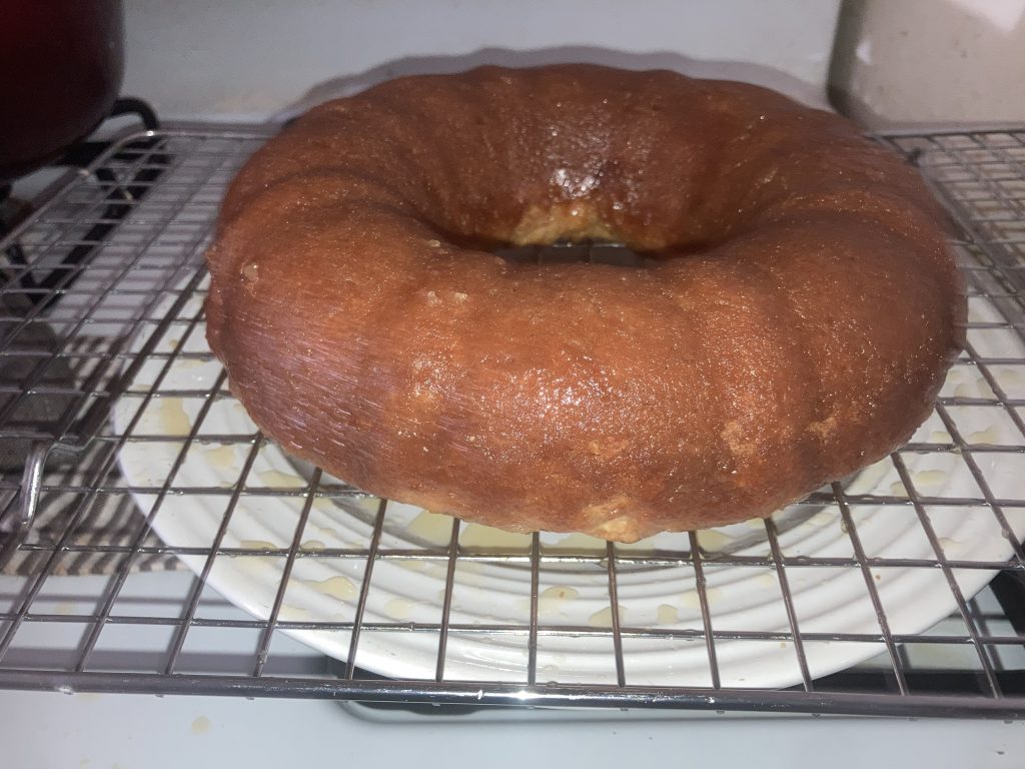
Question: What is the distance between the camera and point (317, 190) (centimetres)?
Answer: around 39.0 centimetres

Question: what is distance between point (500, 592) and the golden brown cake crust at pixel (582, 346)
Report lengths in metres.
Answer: around 0.087 metres

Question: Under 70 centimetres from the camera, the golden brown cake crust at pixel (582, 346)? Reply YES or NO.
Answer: YES

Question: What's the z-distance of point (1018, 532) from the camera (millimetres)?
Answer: around 360 millimetres

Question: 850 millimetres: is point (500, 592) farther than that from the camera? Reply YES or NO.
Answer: NO

